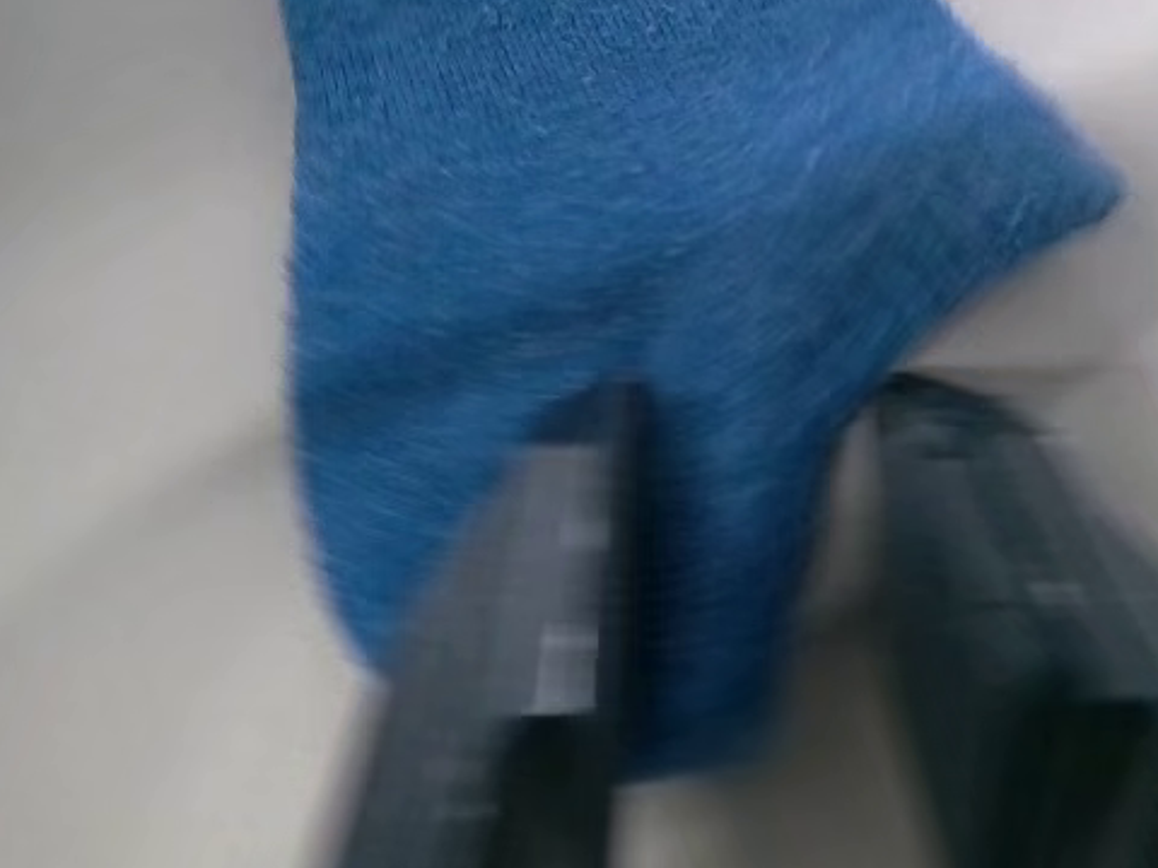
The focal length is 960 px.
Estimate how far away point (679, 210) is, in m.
0.10
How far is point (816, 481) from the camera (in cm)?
8.7
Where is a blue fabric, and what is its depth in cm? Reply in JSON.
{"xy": [626, 95], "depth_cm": 11.2}
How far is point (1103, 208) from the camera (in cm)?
10.1
